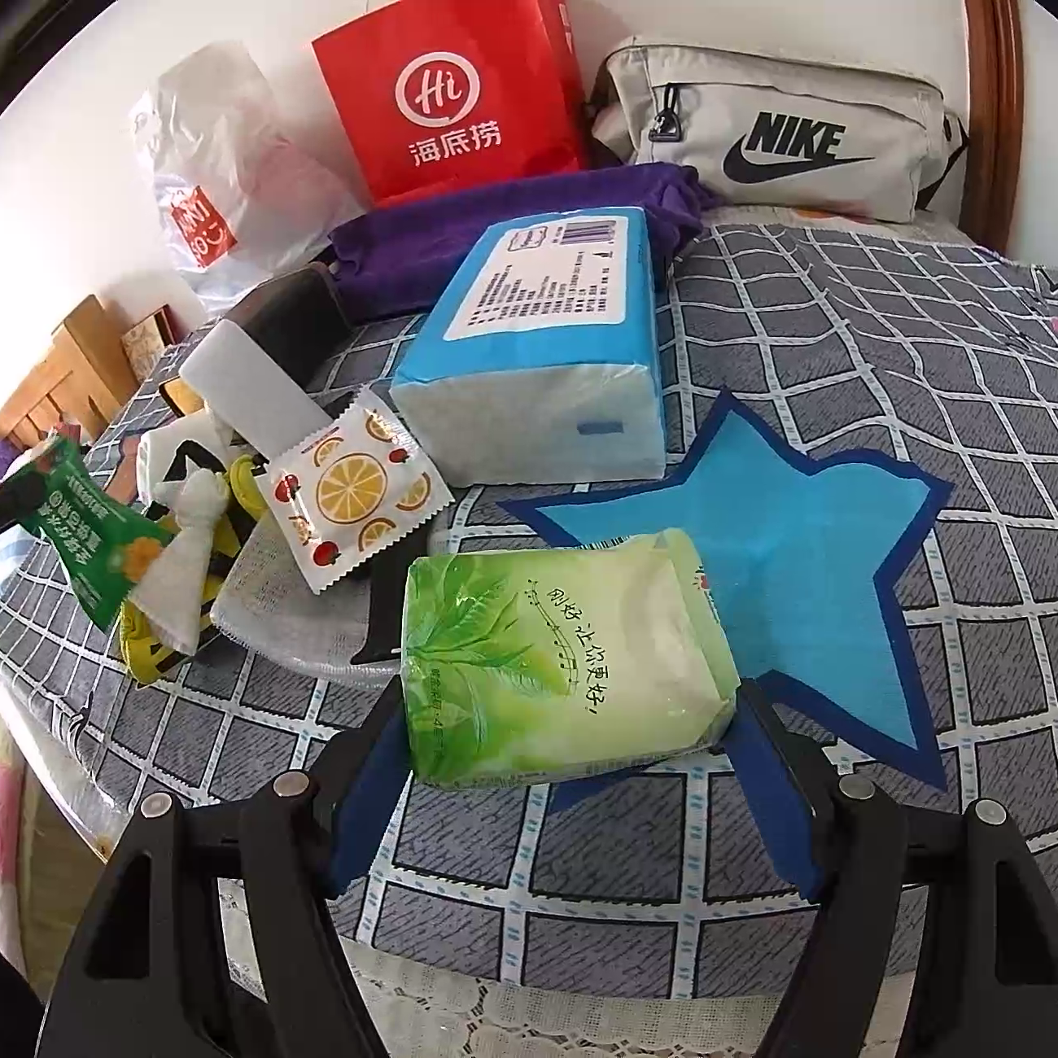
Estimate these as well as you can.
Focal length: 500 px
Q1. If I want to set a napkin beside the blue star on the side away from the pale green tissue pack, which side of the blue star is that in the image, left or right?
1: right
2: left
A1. 1

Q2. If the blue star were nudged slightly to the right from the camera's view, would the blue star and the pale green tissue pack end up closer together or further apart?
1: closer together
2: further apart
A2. 2

